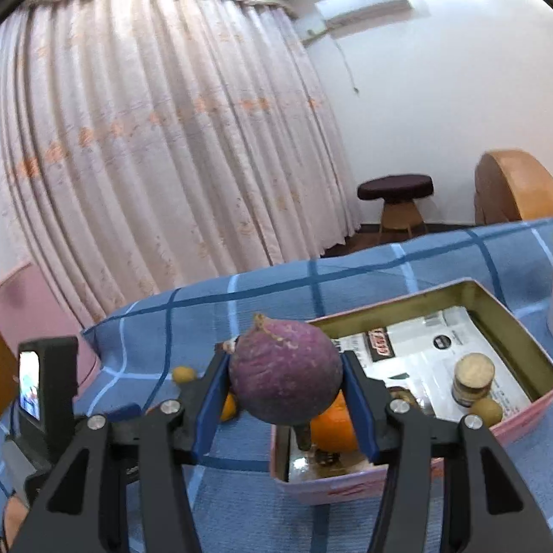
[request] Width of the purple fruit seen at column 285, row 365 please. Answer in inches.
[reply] 1.8 in.
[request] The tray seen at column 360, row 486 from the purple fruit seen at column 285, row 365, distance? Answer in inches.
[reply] 3.7 in.
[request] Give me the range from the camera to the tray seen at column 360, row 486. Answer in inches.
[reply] 4.4 in.
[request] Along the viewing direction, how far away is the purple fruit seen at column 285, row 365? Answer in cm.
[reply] 9.1 cm.
